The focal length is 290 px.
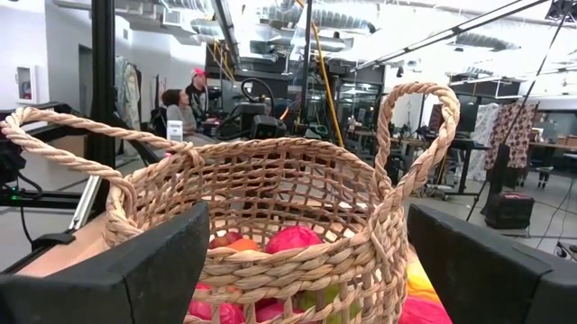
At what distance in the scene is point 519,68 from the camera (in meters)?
5.275

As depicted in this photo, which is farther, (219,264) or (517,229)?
(517,229)

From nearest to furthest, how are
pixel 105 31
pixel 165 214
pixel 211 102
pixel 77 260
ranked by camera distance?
pixel 165 214, pixel 77 260, pixel 105 31, pixel 211 102

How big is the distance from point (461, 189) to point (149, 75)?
19.052 ft

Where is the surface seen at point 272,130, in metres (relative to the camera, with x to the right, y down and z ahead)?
(-0.028, -0.069, 0.593)

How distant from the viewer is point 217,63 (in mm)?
5461

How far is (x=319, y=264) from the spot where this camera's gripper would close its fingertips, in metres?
0.056

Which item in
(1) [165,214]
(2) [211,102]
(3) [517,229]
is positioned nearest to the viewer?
(1) [165,214]

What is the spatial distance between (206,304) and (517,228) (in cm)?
437.0

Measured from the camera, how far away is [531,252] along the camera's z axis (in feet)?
0.220

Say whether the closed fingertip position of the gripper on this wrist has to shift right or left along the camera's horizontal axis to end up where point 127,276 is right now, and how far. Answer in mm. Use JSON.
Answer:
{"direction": "left", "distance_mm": 43}

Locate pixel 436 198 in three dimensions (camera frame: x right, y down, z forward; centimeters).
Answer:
(232.2, 52.9, 449.3)

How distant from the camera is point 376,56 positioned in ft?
17.800

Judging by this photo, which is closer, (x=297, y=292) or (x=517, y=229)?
(x=297, y=292)

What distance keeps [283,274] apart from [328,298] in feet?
0.099

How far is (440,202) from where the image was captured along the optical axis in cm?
431.4

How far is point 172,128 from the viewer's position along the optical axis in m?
3.382

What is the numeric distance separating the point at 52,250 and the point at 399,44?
5.763 meters

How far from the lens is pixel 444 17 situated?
4.515 meters

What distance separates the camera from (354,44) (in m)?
5.461

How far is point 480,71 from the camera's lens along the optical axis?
213.23 inches

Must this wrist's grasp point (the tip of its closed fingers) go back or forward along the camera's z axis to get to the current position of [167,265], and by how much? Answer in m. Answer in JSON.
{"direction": "back", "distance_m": 0.035}

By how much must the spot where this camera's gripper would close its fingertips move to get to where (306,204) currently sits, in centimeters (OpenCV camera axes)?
(1.6, 3.6, 28.3)

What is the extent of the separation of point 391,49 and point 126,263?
5.969 m

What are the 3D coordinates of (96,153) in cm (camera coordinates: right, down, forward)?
(-44.0, -2.5, 67.6)

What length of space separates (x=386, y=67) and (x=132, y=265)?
621.2cm

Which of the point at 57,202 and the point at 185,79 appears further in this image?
the point at 185,79
